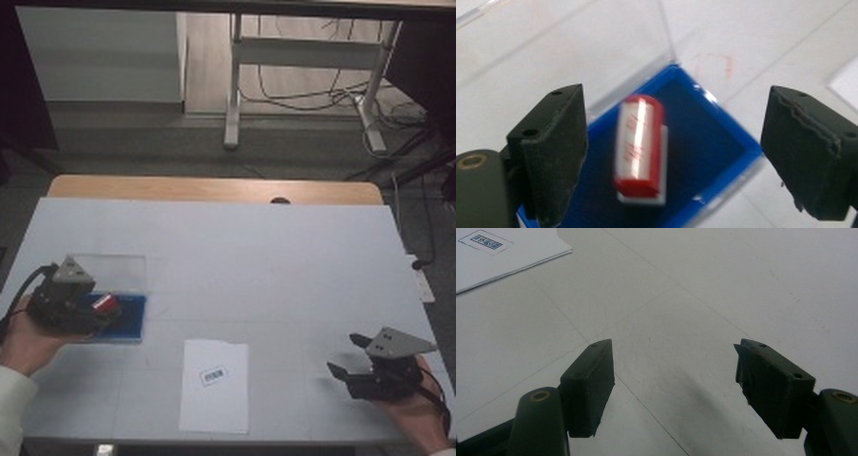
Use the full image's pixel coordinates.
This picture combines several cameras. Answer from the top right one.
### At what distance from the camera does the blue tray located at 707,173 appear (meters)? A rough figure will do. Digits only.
0.17

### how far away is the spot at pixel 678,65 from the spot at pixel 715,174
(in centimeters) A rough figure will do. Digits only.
7

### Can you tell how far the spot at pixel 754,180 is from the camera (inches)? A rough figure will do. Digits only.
7

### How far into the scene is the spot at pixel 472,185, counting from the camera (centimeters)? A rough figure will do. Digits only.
7

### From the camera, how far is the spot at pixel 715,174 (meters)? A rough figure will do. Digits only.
0.16

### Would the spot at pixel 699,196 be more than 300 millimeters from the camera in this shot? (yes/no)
no

